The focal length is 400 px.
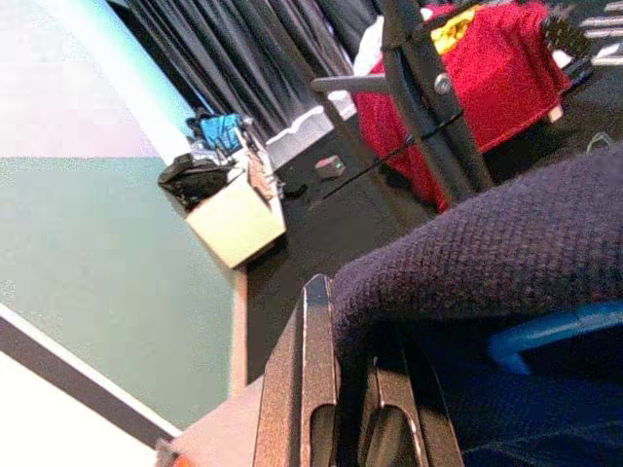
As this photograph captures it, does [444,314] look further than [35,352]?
No

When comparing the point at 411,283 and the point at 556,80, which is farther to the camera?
the point at 556,80

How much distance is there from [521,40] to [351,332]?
1.479 metres

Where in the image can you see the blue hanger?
(545, 332)

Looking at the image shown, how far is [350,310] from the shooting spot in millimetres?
70

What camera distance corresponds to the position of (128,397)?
3.192 ft

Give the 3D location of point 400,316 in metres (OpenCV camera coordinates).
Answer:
(0.014, 0.014, 0.065)

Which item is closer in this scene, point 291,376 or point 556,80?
point 291,376

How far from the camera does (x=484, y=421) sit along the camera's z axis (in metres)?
0.079

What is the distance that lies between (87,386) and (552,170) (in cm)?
106.0

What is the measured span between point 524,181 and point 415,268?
2.2 centimetres

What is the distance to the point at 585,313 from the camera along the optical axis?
0.206ft

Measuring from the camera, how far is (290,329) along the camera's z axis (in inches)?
3.01

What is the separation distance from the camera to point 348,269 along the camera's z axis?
0.262ft

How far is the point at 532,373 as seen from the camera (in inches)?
3.16

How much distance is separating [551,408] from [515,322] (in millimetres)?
20

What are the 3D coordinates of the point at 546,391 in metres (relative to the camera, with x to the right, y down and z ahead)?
(0.047, 0.032, 0.079)

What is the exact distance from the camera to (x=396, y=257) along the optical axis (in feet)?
0.212
